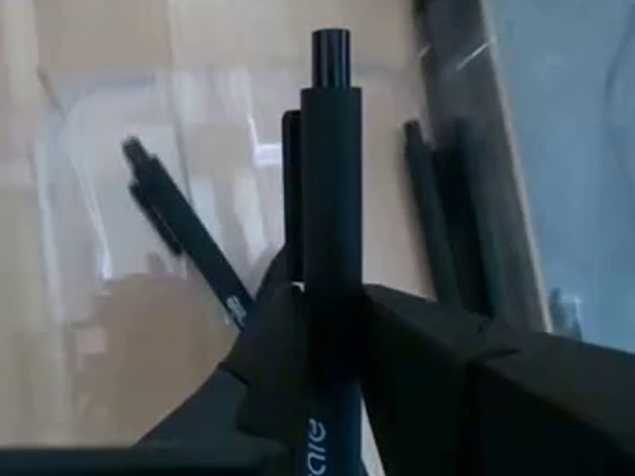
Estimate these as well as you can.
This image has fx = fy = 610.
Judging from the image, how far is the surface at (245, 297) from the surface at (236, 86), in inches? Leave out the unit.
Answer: 3.2
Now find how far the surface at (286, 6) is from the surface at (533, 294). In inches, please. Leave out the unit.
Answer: 5.9
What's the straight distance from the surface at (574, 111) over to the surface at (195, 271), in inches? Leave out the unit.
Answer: 7.0
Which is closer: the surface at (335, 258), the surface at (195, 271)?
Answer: surface at (335, 258)
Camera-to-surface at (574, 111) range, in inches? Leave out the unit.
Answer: 10.7
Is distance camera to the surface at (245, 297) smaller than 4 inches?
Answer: No
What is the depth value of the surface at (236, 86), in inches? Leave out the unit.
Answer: 9.2
